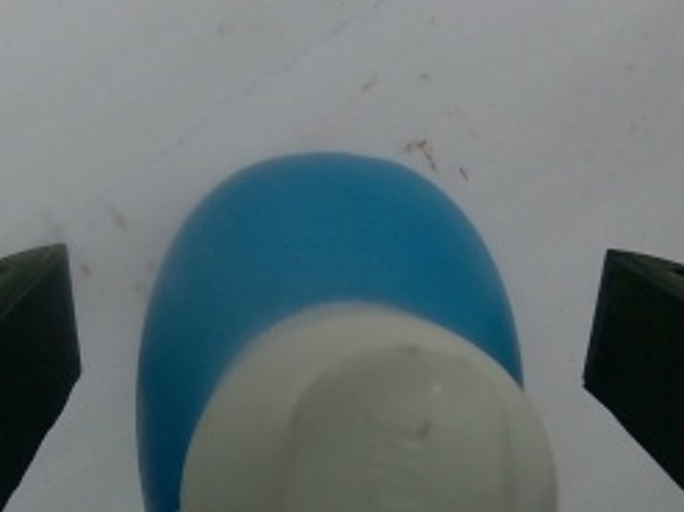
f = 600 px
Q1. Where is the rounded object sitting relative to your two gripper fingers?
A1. Between them

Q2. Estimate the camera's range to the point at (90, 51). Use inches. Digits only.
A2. 8.9

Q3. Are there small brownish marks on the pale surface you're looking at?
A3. Yes, a few

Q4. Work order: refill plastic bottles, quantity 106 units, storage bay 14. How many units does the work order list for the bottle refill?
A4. The work order lists 106 units.

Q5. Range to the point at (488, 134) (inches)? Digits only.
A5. 9.8

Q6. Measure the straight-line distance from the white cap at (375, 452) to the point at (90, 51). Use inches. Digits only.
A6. 9.0

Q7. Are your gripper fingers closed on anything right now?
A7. No, there is a gap on both sides between the fingers and the object.

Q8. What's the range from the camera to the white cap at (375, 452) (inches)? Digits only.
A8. 1.7

